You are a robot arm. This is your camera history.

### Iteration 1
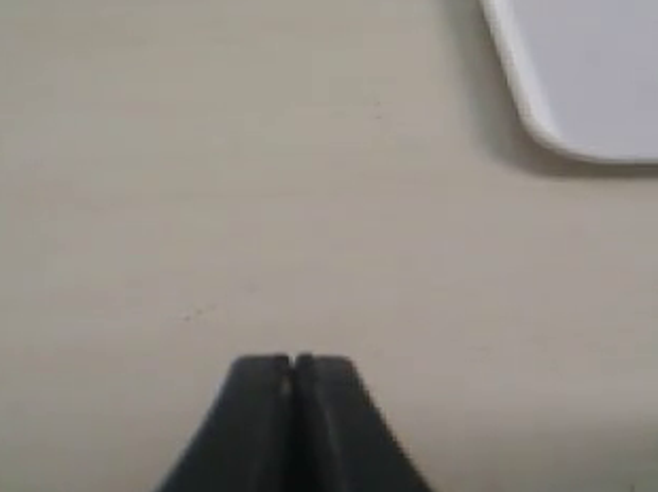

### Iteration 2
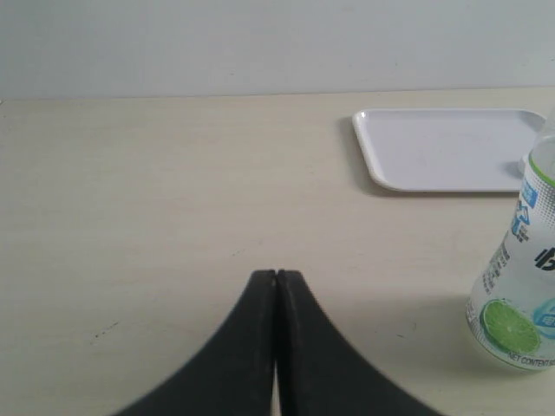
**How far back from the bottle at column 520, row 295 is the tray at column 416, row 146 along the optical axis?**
271 millimeters

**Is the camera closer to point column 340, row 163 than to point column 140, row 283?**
No

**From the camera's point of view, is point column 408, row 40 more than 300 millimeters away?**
Yes

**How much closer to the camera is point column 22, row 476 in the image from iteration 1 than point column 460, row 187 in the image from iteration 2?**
132 millimeters

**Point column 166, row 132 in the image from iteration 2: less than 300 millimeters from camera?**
No

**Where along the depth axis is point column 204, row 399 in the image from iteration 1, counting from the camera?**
352 millimeters

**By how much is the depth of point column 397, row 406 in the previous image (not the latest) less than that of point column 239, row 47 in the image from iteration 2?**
267 millimeters

